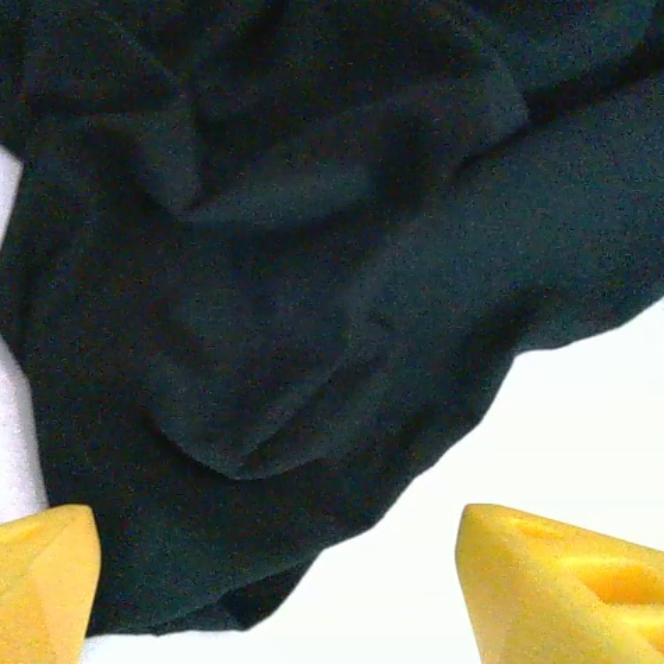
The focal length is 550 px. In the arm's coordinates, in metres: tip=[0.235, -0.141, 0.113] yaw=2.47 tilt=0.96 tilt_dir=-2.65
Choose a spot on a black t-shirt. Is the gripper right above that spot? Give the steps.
Black t-shirt: pixel (303, 216)
Going straight down, the gripper lands at: (137, 547)
Error right in the image ≈ 0.036 m
Error up in the image ≈ 0.104 m
Image right, in the arm's axes = (cos(yaw), sin(yaw)) = (cos(2.47), sin(2.47)) = (-0.783, 0.622)
Image up, in the arm's axes = (-sin(yaw), cos(yaw)) = (-0.622, -0.783)
Move = error right × image right + error up × image up = 0.036 × (-0.783, 0.622) + 0.104 × (-0.622, -0.783) = (-0.093, -0.059) m
Target = tip + move = (0.235, -0.141) + (-0.093, -0.059) = (0.142, -0.200) m
Length of the move = √((-0.093)² + (-0.059)²) = 0.110 m
Lined up (within 0.02 m)? 0.110 ≥ 0.02, so no
